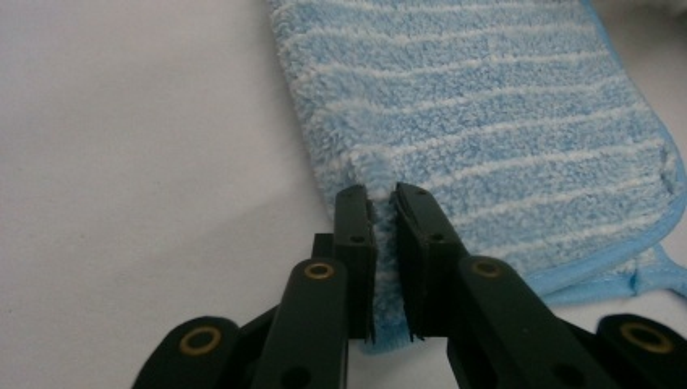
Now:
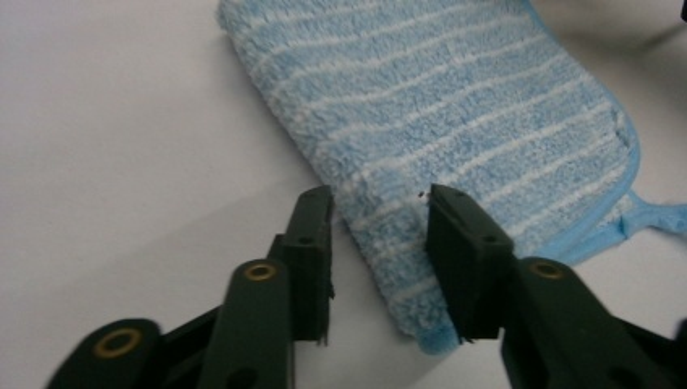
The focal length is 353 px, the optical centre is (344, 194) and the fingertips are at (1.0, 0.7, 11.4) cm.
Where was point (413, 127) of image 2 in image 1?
[423, 116]
